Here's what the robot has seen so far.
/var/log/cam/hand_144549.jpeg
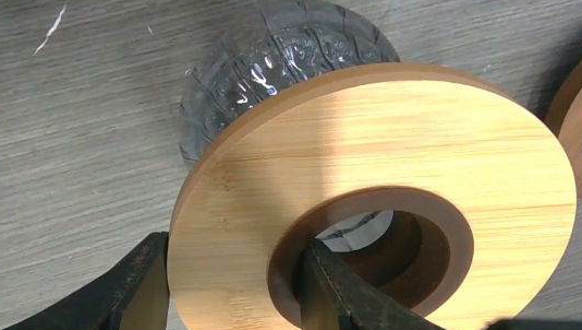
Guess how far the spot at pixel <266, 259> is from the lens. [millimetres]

The depth is 133 mm.

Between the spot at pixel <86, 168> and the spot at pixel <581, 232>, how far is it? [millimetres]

It comes to 323 mm.

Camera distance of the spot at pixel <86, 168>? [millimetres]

The spot at pixel <86, 168> sits about 224 mm away.

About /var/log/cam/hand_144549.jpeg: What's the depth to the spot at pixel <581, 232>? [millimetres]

Approximately 340 mm.

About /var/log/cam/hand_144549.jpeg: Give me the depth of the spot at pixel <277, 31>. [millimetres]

Estimated at 197 mm.

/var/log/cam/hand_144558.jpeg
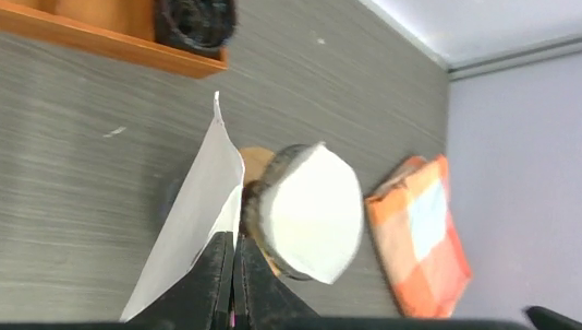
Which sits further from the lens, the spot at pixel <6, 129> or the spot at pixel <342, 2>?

The spot at pixel <342, 2> sits farther back.

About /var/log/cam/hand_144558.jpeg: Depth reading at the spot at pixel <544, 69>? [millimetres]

927 mm.

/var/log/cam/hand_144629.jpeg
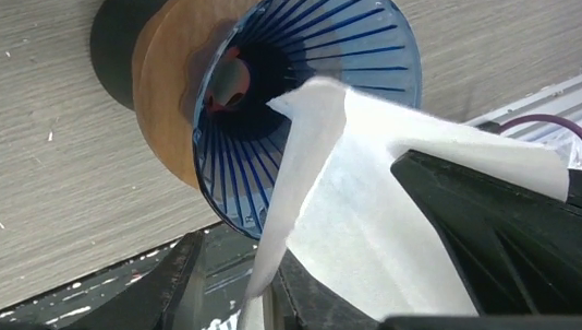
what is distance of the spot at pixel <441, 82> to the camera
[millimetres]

Estimated at 486 mm.

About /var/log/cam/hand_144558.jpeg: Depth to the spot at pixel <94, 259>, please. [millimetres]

The spot at pixel <94, 259> sits about 409 mm away.

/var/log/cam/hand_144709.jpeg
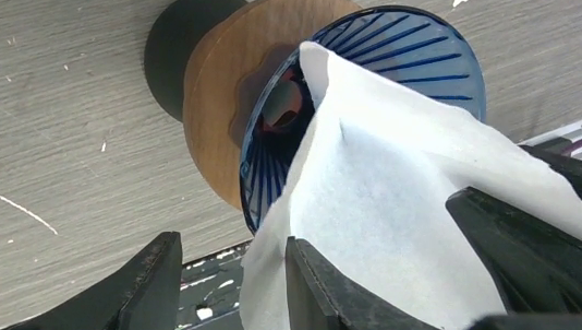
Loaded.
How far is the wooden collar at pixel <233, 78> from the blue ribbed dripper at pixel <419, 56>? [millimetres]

Somewhere around 68 mm.

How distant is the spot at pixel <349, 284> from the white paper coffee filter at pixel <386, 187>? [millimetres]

Approximately 61 mm.

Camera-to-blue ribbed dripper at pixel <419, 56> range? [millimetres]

Its depth is about 171 mm.

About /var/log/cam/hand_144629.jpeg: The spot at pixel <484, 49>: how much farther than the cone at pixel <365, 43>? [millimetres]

Close to 317 mm.

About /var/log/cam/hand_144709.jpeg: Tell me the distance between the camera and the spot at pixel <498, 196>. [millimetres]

Around 151 mm.

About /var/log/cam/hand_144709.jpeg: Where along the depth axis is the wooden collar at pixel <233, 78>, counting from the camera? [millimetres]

I'd estimate 186 mm.

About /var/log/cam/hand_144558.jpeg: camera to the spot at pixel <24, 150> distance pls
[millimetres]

The depth is 373 mm.

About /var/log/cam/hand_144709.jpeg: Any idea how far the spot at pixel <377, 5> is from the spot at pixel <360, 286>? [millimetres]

Roughly 309 mm.

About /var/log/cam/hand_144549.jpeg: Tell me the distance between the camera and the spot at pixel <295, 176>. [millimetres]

It's about 120 mm away.

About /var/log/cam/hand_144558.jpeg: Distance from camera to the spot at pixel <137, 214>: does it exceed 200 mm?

yes

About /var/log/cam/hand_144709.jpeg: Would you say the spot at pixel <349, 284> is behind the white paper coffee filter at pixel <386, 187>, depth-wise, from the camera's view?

no

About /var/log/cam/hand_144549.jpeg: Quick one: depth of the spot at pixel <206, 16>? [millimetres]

211 mm or so.

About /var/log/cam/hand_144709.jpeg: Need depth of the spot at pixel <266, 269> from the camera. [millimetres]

About 160 mm.

